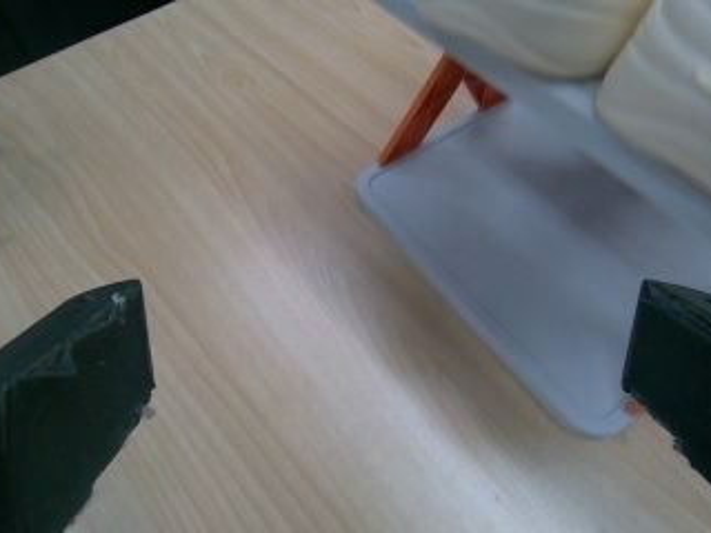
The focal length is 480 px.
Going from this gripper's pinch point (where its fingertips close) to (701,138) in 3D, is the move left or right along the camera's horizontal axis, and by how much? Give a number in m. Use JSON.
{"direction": "right", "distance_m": 0.096}

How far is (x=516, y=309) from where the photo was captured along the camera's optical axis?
0.323 m

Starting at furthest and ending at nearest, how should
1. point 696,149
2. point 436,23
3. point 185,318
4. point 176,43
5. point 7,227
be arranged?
point 176,43 → point 7,227 → point 185,318 → point 436,23 → point 696,149

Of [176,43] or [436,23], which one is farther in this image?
[176,43]

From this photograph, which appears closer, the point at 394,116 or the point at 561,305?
the point at 561,305

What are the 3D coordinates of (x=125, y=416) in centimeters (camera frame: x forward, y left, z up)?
(7.6, 3.7, -2.4)

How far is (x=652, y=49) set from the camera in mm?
147

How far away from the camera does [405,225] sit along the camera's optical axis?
0.355 metres

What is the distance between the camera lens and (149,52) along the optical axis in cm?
47.4

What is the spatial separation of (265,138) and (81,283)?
0.605ft

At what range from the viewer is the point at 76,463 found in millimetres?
65

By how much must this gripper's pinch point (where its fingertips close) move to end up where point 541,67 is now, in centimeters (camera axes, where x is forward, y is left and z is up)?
(6.0, -6.0, 7.7)

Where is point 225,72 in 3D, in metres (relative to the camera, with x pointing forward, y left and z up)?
(0.457, 0.124, 0.186)

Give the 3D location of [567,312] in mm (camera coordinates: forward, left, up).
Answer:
(322, -140, -30)

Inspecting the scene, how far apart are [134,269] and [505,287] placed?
262 millimetres

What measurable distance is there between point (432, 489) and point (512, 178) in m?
0.237

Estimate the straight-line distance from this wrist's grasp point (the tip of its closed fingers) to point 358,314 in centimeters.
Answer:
21.4

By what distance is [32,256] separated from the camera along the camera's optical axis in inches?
13.77

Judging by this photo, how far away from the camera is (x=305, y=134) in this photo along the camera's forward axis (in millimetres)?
413

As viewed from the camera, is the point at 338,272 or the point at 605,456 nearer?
the point at 605,456

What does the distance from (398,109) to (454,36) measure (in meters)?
0.242

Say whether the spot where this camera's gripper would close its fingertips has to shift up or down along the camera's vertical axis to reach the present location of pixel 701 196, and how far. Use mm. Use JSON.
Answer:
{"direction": "up", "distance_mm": 29}

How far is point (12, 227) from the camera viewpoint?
363mm

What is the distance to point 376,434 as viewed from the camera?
0.285m

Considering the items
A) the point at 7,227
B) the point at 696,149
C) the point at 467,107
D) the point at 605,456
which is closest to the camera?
the point at 696,149

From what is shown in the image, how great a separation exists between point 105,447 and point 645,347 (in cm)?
8.8

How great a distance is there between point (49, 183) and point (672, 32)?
1.380 ft
